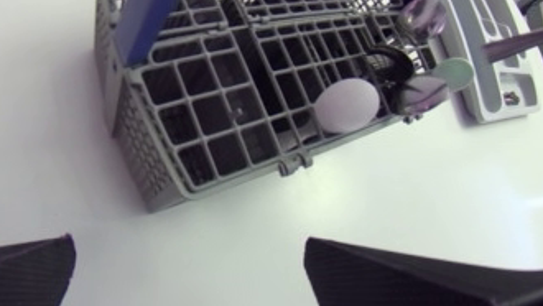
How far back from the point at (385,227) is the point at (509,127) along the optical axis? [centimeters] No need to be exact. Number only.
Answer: 19
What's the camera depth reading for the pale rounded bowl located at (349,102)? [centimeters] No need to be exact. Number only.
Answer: 18
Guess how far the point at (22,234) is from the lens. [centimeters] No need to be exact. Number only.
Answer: 21
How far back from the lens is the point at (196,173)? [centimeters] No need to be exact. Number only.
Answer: 16
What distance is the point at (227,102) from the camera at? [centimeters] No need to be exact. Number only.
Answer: 17
